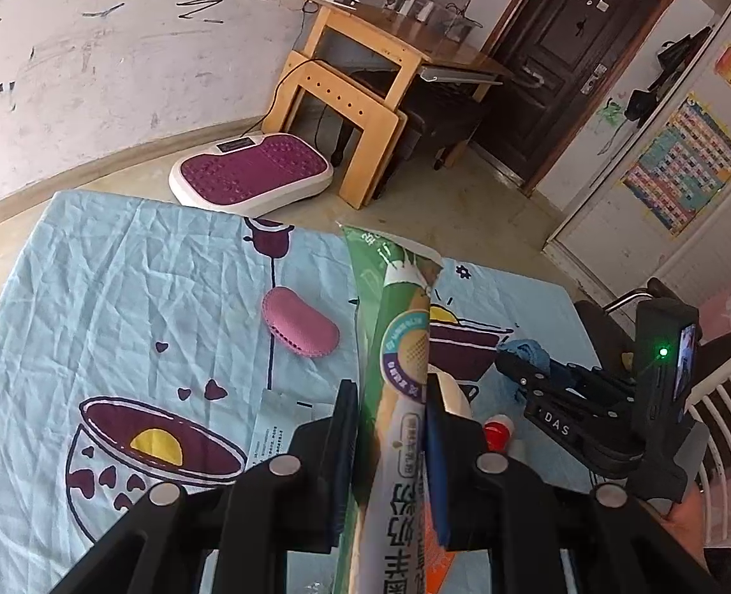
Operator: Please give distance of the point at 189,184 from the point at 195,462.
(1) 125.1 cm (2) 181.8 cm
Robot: 1
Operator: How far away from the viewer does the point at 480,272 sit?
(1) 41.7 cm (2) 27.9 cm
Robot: 1
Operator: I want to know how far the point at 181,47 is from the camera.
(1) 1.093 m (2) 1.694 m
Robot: 1
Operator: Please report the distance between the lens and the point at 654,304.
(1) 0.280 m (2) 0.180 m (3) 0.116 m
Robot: 2
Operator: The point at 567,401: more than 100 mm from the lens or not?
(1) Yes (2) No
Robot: 1
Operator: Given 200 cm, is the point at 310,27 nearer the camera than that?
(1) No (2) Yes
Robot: 2
